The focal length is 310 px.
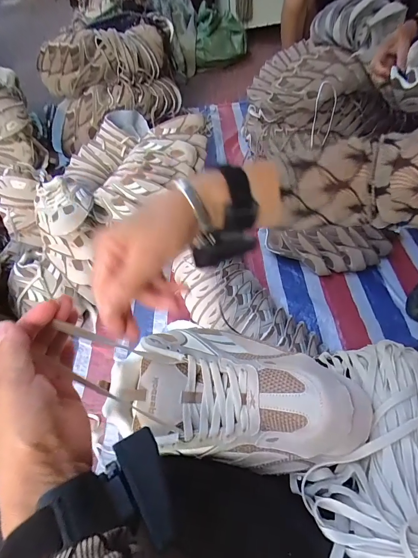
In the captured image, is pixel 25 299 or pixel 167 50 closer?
pixel 25 299

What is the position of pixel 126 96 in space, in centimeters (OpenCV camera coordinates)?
(-32.7, -72.5, 123.5)

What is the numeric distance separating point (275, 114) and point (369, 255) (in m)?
0.629

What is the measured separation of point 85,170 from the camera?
40.43 inches

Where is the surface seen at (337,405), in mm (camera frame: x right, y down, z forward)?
(117, 115, 281)

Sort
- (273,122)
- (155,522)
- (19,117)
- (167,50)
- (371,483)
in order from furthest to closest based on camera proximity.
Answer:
(167,50)
(273,122)
(19,117)
(371,483)
(155,522)

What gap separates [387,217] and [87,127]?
4.199ft

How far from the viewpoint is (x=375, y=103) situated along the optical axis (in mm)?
1023

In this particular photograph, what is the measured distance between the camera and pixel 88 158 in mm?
1049

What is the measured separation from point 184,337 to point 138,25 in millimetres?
1591

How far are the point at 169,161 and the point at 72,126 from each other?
518mm

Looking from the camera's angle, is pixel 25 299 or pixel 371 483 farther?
pixel 25 299

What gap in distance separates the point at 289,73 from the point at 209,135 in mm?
710

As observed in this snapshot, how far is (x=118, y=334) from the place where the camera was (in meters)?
0.266

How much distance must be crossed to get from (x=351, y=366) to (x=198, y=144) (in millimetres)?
950

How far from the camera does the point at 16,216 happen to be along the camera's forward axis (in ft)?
3.027

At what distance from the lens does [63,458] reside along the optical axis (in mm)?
192

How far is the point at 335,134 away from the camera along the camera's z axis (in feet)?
3.624

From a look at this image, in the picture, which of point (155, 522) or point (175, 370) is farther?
point (175, 370)

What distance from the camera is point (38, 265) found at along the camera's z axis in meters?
0.881

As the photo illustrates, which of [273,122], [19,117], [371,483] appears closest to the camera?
[371,483]

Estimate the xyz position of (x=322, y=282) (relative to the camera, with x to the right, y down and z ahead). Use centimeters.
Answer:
(35.1, 1.0, 96.0)

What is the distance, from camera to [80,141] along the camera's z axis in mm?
1249
